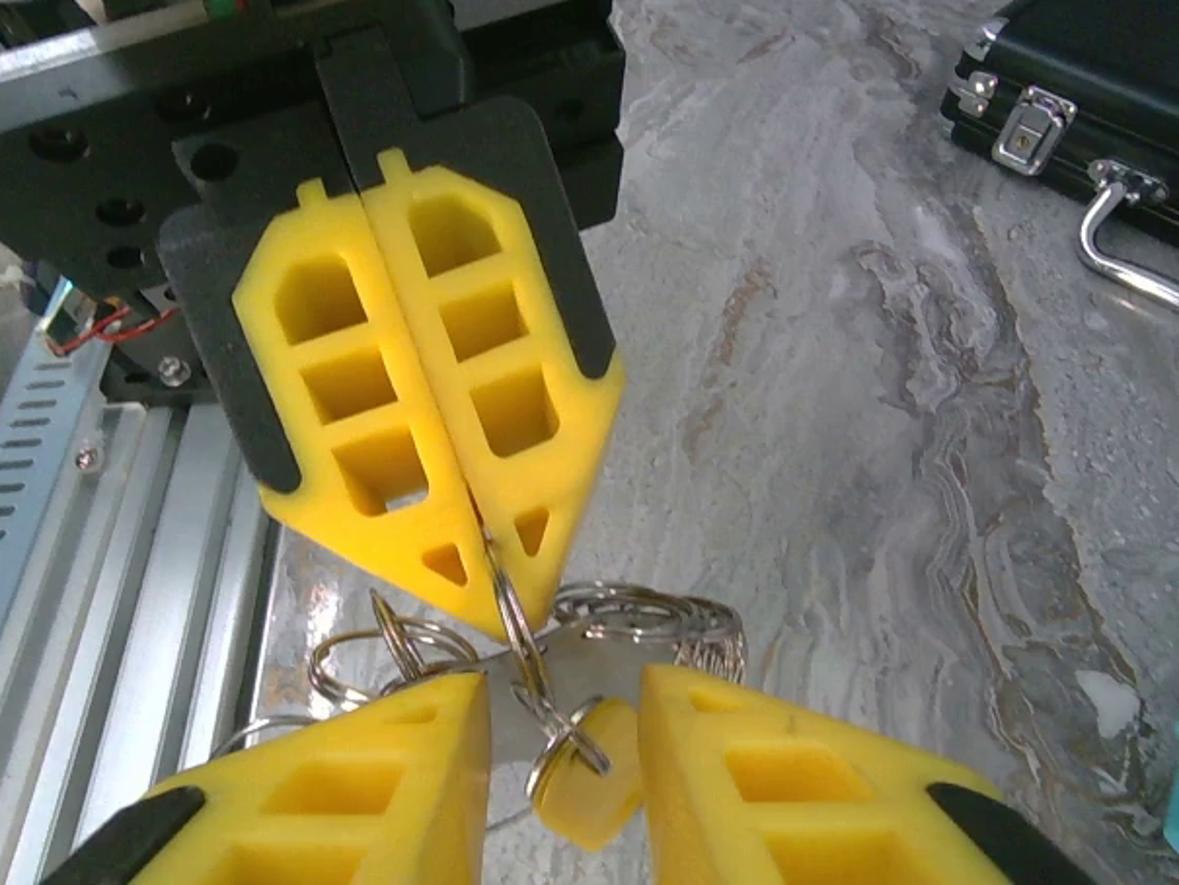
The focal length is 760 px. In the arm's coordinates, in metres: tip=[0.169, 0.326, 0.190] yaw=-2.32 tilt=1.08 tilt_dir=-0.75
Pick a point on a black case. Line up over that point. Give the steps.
Black case: pixel (1086, 45)
Going straight down, the gripper lands at: (568, 763)
Gap right in the image ≈ 0.253 m
Gap up in the image ≈ 0.330 m
Image right, in the arm's axes = (cos(yaw), sin(yaw)) = (cos(-2.32), sin(-2.32)) = (-0.681, -0.732)
Image up, in the arm's axes = (-sin(yaw), cos(yaw)) = (0.732, -0.681)
Move = gap right × image right + gap up × image up = 0.253 × (-0.681, -0.732) + 0.330 × (0.732, -0.681) = (0.069, -0.410) m
Target = tip + move = (0.169, 0.326) + (0.069, -0.410) = (0.238, -0.084) m
Distance to move = √(0.069² + (-0.410)²) = 0.416 m
Already lined up (within 0.02 m)? 0.416 ≥ 0.02, so no
